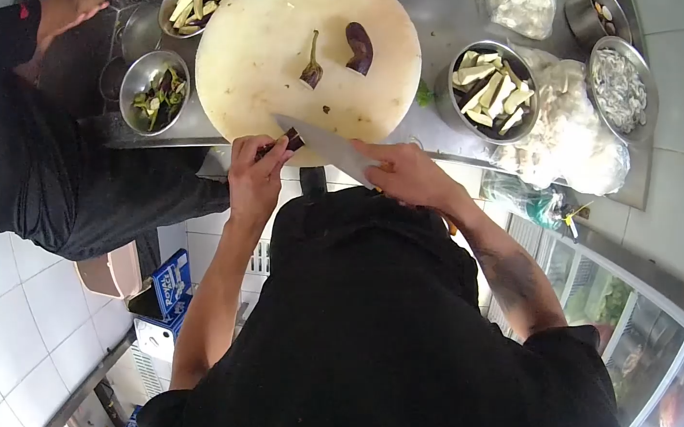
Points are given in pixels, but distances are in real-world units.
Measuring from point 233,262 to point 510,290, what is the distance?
1.174 feet

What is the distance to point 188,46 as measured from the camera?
1.600 feet

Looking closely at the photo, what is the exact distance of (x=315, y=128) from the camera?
1.446 feet

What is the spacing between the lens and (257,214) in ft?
1.228

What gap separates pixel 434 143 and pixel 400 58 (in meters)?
0.189

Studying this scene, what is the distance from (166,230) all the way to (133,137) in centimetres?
75.5

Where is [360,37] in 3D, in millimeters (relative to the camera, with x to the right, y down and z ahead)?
(32, -265, 392)

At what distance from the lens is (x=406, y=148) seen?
36.9cm

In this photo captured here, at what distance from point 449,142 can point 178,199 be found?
2.496ft

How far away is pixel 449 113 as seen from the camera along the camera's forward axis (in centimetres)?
52.9

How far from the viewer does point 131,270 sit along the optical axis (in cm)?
87.7

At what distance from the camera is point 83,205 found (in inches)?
17.98

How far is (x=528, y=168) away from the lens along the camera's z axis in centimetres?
50.9

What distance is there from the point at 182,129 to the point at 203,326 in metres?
0.452

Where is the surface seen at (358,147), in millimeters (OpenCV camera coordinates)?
(23, -89, 397)

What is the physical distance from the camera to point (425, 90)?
1.711 ft

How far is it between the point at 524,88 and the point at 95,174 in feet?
2.818

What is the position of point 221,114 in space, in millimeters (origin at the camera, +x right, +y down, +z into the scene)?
(-186, -159, 425)
